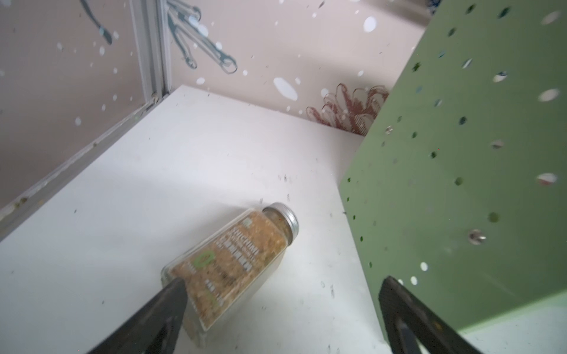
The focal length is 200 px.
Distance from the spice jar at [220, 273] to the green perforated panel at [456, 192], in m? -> Roughly 0.176m.
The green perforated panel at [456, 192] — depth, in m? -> Roughly 0.143m.
